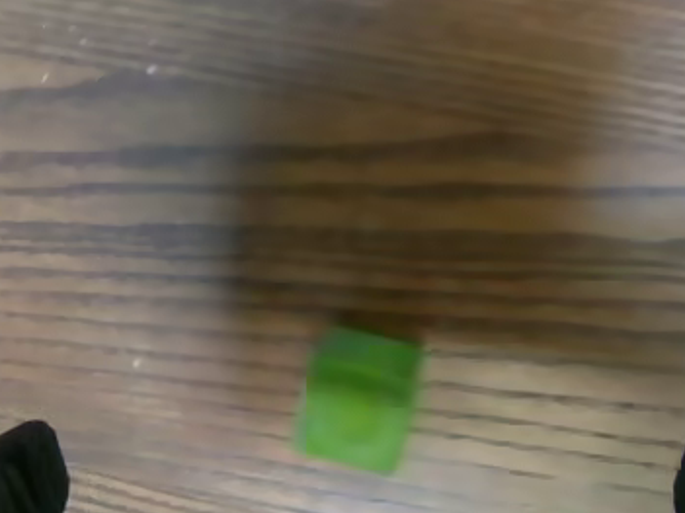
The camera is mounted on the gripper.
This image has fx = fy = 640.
Q1. Is my end effector aligned on the small green cube inside 4 cm? (yes/no)
A1. Yes.

Q2. How far ahead, along the approach direction, is the small green cube from the gripper fingers?
A2. 4.5 cm ahead.

